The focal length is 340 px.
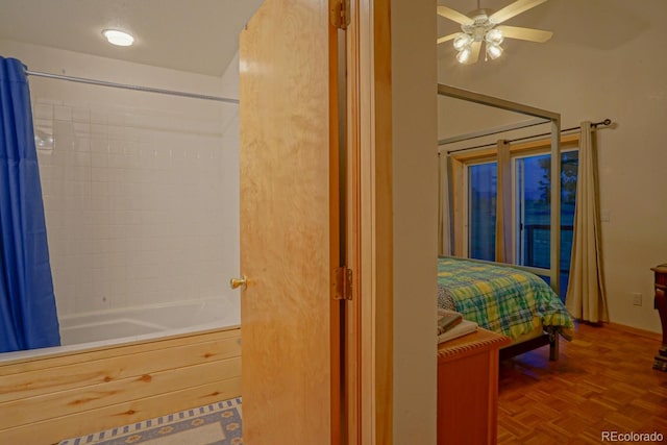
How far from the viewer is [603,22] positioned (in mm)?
3359

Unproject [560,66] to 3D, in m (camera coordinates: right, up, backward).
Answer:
(2.44, 1.68, -3.69)

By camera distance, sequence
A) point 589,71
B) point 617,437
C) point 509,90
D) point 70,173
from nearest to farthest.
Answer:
point 617,437 < point 70,173 < point 589,71 < point 509,90

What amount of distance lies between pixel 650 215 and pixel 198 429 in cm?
398

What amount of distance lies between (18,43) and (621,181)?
5.19m

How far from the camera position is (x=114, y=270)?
283cm

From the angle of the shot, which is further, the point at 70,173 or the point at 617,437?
the point at 70,173

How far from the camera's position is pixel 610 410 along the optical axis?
1.97m

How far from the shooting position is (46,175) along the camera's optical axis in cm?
262

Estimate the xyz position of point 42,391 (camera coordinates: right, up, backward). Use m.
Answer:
(-1.43, -0.83, -1.68)

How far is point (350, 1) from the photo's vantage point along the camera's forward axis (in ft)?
2.78

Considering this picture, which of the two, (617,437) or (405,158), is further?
(617,437)

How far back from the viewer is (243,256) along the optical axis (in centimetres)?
151

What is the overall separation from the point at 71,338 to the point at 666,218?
4954 millimetres

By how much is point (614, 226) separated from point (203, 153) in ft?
13.1

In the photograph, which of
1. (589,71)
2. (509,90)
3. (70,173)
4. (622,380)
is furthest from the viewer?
(509,90)

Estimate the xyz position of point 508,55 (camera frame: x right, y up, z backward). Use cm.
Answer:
(210, 200, -412)

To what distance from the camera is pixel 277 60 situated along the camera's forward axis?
45.5 inches

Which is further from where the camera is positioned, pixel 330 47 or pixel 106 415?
pixel 106 415

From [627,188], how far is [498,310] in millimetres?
2205

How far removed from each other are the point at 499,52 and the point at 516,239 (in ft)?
7.93

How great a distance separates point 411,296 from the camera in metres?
0.85

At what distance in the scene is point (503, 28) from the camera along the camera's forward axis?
2727mm
